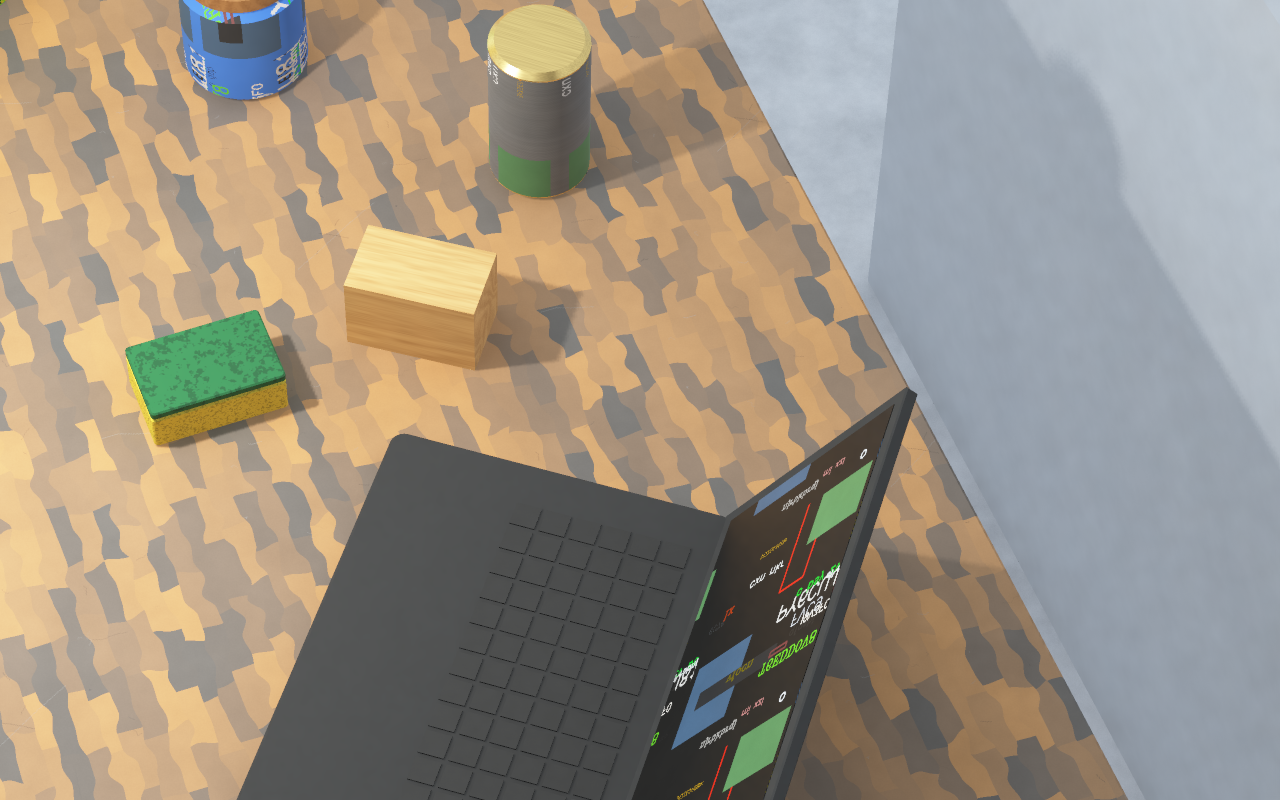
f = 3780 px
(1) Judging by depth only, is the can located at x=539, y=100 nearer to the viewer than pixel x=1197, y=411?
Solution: Yep.
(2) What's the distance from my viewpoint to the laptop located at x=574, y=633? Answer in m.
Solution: 2.25 m.
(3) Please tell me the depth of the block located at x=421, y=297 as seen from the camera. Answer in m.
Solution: 2.35 m.
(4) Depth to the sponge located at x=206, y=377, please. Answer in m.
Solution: 2.34 m.
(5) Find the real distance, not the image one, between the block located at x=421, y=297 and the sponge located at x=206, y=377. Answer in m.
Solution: 0.14 m.
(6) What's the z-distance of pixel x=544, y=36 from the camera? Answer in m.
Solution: 2.39 m.
